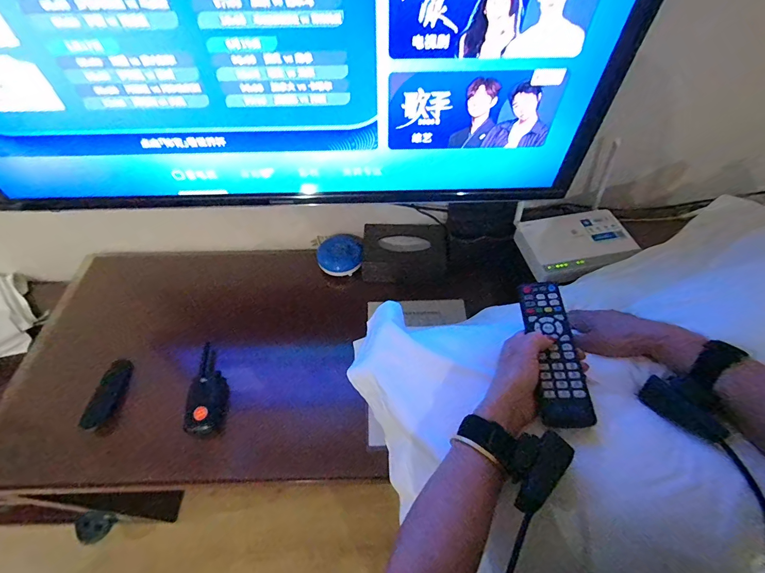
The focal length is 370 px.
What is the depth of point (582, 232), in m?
0.622
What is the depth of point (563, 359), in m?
0.407
